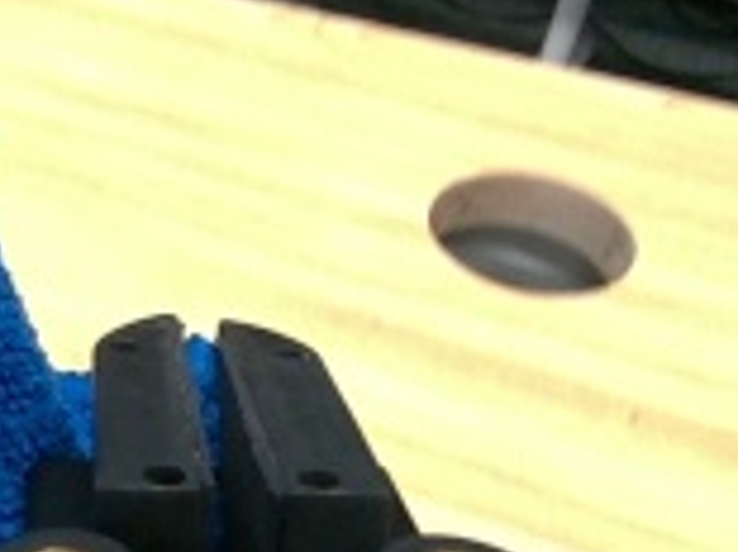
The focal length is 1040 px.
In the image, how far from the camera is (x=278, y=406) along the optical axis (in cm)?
9.0

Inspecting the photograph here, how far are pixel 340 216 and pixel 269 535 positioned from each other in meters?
0.20

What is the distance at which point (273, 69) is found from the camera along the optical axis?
12.94 inches

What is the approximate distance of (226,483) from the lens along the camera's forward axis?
0.09 metres

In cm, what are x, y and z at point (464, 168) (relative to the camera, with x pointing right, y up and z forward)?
(2.4, 2.8, 30.0)

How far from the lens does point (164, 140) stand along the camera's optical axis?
29.2cm

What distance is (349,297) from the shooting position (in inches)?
9.92

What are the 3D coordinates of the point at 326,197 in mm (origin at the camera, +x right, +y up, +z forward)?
(-12, 20, 281)

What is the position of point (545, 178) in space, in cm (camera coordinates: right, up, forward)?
(4.5, 2.5, 30.1)

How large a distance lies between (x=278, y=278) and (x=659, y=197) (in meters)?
0.11

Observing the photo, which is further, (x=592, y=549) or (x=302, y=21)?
(x=302, y=21)

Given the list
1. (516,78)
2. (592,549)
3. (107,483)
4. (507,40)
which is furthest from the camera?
(507,40)

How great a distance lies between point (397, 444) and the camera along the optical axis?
21.8 cm

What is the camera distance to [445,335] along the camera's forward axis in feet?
0.81

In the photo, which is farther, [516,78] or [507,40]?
[507,40]

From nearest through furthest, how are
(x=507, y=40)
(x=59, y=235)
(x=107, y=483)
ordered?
(x=107, y=483), (x=59, y=235), (x=507, y=40)

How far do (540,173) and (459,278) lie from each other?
53mm

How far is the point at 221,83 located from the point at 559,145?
98mm

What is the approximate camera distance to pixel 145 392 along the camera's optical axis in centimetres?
9.1

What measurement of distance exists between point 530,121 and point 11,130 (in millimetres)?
149

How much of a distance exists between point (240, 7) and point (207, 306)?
0.15 m

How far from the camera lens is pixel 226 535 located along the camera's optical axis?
3.45 inches

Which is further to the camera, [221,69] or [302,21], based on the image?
[302,21]
